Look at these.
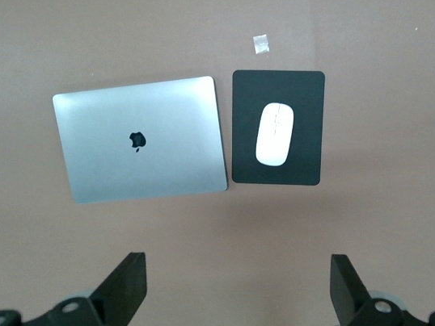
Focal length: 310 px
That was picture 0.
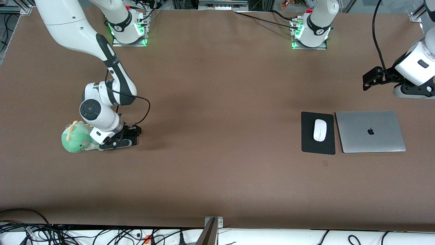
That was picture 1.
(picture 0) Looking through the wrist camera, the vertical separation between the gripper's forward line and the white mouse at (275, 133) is 4.4 cm up.
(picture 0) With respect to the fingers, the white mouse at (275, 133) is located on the right.
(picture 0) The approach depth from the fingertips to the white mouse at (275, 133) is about 40.7 cm.
